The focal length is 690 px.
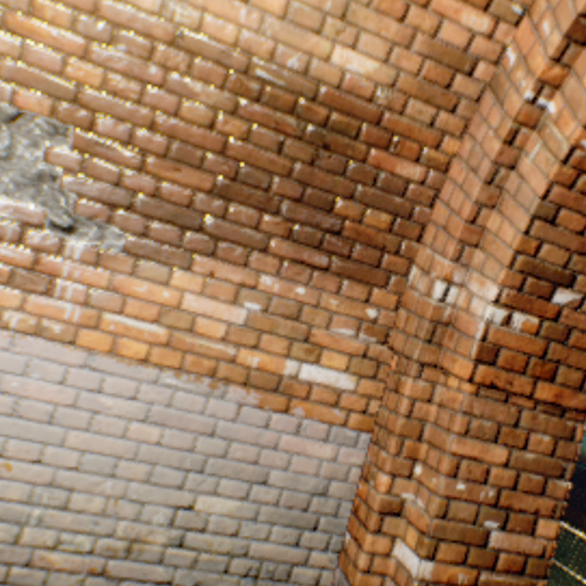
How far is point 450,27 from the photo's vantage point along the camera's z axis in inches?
119

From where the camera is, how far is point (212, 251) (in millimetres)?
3408

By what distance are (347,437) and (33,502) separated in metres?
1.46

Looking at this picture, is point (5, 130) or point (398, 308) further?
point (398, 308)

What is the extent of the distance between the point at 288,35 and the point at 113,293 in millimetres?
1387

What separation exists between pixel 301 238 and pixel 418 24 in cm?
111

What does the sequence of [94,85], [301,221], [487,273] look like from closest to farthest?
[487,273] → [94,85] → [301,221]

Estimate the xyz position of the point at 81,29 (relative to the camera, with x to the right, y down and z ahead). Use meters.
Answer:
(-0.82, -1.07, 3.13)

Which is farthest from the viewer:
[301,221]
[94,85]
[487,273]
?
[301,221]

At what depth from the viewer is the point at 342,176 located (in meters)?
3.38

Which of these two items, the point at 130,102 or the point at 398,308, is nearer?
the point at 130,102

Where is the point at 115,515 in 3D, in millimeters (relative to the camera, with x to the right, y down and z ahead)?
(-793, 1049, 3394)

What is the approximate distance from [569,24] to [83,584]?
3223 millimetres

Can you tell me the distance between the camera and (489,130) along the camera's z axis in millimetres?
3042

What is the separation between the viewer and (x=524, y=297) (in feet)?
9.51

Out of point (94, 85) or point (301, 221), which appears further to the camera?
point (301, 221)

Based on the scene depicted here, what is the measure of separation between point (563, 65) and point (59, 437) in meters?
2.72

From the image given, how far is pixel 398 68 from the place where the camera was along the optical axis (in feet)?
10.3

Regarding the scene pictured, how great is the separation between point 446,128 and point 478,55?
36 cm

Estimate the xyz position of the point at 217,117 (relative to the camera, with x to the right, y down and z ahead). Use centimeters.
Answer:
(-30, -78, 327)

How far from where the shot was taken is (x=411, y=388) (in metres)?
3.21

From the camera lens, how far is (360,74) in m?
3.18

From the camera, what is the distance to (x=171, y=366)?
11.2ft
